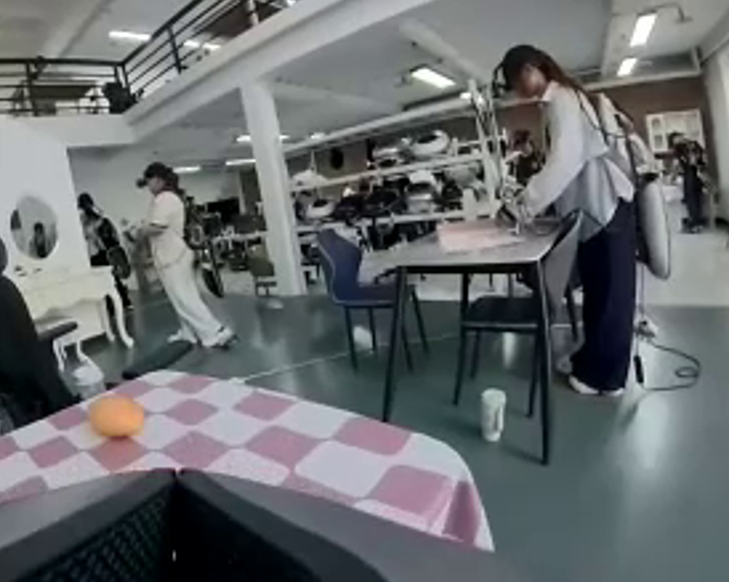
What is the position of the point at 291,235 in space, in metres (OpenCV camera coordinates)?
(-0.727, -0.579, 4.145)

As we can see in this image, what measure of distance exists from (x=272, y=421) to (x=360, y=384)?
182.1cm

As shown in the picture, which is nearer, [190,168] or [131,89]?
[131,89]

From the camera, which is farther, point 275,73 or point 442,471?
point 275,73

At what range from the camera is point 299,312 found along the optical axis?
3.818m

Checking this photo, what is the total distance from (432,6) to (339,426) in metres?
3.526

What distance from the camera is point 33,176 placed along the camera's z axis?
102.93 inches

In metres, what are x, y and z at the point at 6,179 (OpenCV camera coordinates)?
(-2.918, -1.006, 2.395)

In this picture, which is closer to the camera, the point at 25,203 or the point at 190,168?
the point at 25,203

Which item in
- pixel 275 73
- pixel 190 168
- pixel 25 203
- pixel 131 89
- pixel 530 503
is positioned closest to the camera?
pixel 530 503

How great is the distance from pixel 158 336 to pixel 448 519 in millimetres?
3641

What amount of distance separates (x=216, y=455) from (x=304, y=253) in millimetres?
4064

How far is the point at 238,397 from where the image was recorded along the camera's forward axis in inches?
23.79

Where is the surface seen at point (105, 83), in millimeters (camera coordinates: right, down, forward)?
(-3666, -3294, 4801)

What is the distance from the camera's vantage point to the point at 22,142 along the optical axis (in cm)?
250.7

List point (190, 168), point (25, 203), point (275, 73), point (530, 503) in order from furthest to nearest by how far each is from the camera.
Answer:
point (190, 168) > point (275, 73) > point (25, 203) > point (530, 503)

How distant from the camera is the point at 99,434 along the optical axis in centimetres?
48.9

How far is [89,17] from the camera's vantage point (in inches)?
195.84

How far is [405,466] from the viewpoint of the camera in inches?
17.21

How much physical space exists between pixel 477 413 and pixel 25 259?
3.517 m

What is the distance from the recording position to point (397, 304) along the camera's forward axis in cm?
174.3

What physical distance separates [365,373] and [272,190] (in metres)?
2.394

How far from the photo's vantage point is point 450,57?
15.086ft
